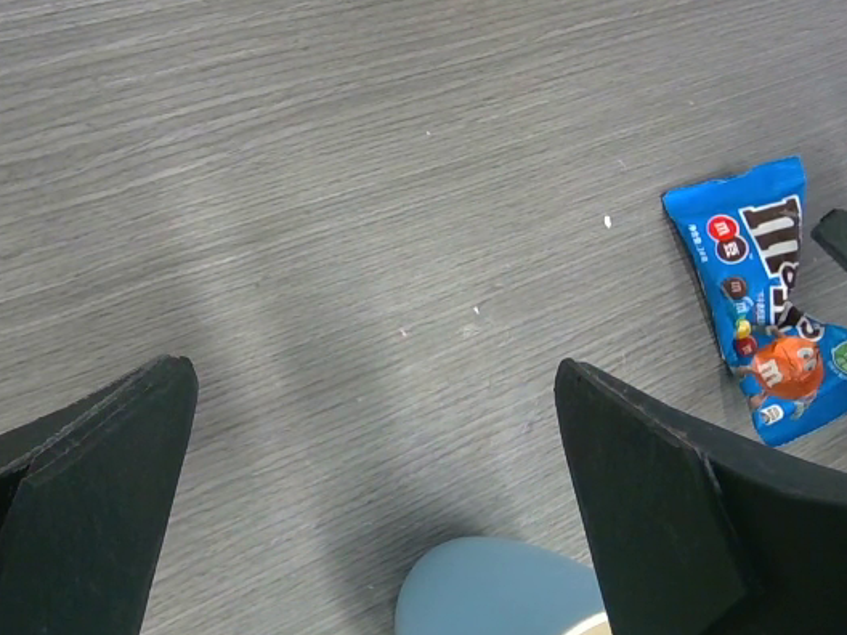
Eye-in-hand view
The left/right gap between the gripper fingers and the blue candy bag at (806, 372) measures 7.7 in right.
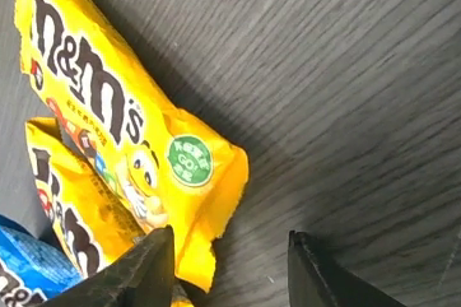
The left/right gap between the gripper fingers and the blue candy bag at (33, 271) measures 4.3 in left.
